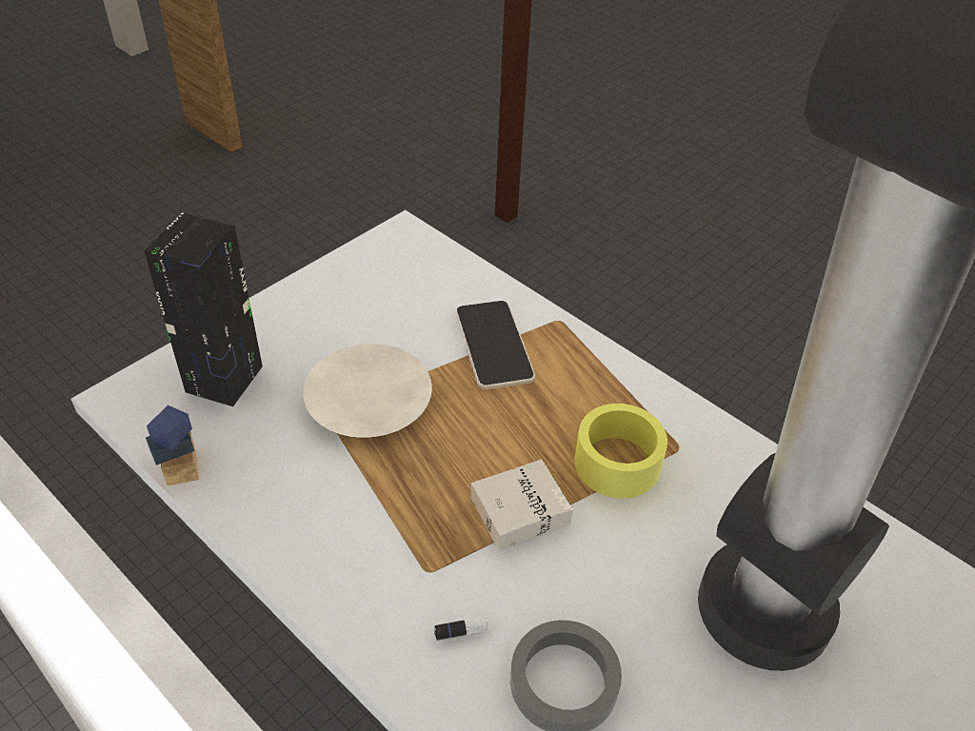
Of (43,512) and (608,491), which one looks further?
(608,491)

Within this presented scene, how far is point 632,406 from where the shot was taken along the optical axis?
3.484ft

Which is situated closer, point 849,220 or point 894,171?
point 894,171

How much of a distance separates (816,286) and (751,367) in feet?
1.230

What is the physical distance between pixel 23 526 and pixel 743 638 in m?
0.657

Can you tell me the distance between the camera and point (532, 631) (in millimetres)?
891

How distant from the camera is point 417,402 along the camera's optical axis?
110.4 cm

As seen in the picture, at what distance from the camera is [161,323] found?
88.28 inches

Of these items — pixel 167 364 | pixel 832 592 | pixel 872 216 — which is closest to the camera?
pixel 872 216

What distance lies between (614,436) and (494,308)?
9.91 inches

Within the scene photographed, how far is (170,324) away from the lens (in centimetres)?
103.9

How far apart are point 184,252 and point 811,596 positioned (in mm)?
688

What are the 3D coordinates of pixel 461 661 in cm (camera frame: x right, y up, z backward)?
(-2.5, -28.2, -89.3)

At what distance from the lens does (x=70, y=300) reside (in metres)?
2.289

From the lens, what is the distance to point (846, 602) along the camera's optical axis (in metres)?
0.952

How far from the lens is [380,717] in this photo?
86.6cm

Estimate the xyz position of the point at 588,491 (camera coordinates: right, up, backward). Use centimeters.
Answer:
(11.2, -13.9, -103.6)
